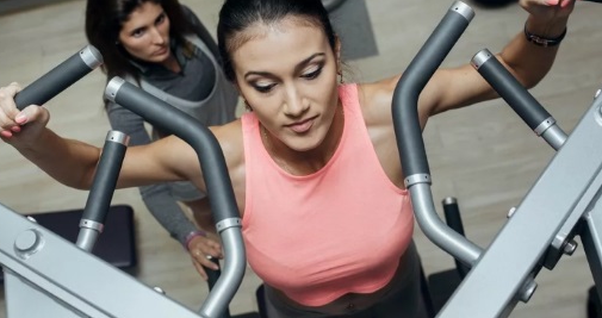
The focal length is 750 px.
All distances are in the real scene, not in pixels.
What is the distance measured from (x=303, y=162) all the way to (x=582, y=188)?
0.53m

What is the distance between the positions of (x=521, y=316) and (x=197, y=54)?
4.02 feet

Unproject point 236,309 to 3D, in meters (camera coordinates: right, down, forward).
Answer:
(-0.20, 0.47, 2.35)

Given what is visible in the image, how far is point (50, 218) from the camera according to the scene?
236cm

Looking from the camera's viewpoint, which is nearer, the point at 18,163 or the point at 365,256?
the point at 365,256

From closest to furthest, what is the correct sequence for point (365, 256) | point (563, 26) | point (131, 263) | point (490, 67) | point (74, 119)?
1. point (490, 67)
2. point (563, 26)
3. point (365, 256)
4. point (131, 263)
5. point (74, 119)

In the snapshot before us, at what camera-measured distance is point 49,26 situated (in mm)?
3089

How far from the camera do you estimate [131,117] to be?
1.75 meters

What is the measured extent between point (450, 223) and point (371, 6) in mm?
1313

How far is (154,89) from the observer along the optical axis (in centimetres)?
177

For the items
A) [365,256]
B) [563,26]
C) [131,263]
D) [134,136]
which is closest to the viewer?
[563,26]

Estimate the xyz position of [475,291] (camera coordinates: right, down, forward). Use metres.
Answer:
(0.18, 0.14, 0.77)

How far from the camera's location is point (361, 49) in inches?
109

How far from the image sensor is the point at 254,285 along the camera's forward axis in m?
2.36

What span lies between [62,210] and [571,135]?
6.85 ft

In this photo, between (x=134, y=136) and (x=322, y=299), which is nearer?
(x=322, y=299)

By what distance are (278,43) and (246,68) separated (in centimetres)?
6

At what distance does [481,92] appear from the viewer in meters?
1.30

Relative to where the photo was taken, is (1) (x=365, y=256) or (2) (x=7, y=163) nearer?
(1) (x=365, y=256)

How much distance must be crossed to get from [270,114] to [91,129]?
1.87 metres

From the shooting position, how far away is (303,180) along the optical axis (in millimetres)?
1244

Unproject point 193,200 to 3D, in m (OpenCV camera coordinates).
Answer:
(-0.30, 0.12, 2.09)

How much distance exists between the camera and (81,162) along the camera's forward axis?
49.6 inches
